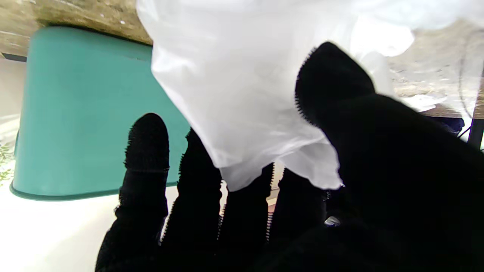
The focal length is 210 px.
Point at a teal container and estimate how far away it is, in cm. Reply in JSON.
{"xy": [86, 113], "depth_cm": 17.8}
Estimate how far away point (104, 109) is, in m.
0.186
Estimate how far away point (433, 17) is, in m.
0.105
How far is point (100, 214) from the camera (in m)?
0.543
